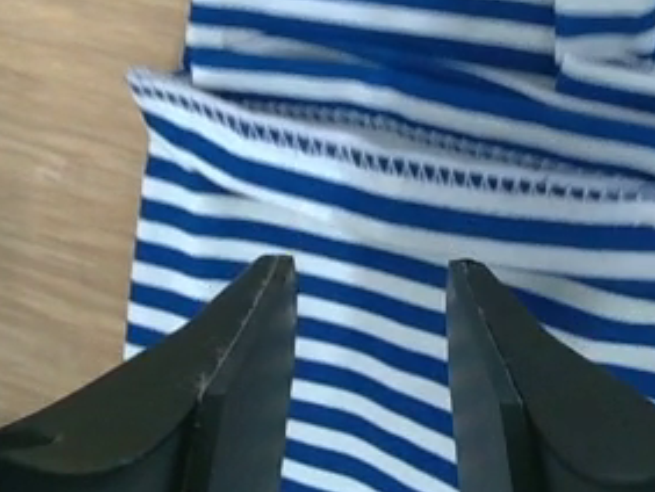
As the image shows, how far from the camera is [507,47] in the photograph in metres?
0.182

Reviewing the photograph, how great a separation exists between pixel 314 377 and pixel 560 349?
4.40 inches

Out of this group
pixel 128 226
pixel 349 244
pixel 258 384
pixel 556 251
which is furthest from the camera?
pixel 128 226

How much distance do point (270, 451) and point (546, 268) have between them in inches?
3.14

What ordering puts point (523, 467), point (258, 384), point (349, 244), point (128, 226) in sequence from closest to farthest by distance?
point (523, 467), point (258, 384), point (349, 244), point (128, 226)

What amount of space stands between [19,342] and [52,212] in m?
0.037

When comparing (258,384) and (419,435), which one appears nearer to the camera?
(258,384)

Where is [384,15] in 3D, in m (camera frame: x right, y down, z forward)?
(0.012, -0.049, 0.189)

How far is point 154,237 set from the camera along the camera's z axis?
0.716ft

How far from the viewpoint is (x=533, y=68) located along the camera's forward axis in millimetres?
182

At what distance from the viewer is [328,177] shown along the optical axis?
7.50 inches

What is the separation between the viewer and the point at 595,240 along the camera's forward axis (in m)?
0.174

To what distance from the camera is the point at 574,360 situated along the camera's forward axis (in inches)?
3.93

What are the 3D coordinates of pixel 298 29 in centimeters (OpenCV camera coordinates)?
(-0.6, -4.7, 19.6)

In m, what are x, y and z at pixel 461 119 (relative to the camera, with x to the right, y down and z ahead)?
(0.027, -0.026, 0.183)

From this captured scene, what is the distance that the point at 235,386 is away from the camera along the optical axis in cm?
9.5

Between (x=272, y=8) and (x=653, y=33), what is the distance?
0.081 metres

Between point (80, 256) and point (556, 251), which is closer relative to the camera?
point (556, 251)

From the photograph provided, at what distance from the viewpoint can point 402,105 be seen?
0.612 feet

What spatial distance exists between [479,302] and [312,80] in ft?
0.289

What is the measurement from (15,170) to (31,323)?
40mm

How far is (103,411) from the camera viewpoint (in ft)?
0.280

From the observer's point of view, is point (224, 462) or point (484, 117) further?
point (484, 117)
